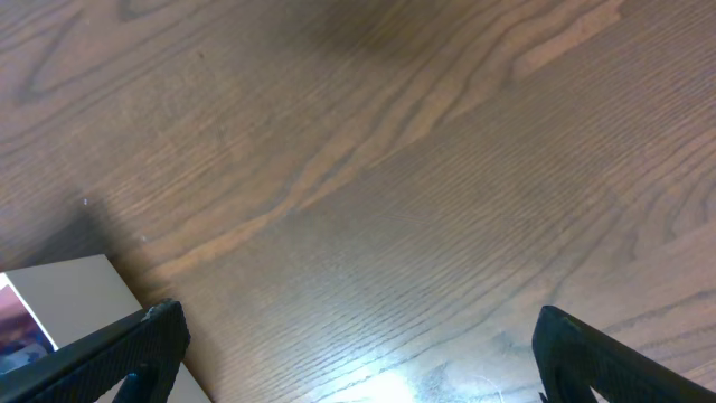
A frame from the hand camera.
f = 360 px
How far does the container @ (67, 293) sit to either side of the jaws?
23.3 cm left
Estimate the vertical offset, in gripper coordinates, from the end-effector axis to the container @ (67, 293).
11.9 cm down
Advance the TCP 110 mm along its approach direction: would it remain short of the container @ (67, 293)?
yep
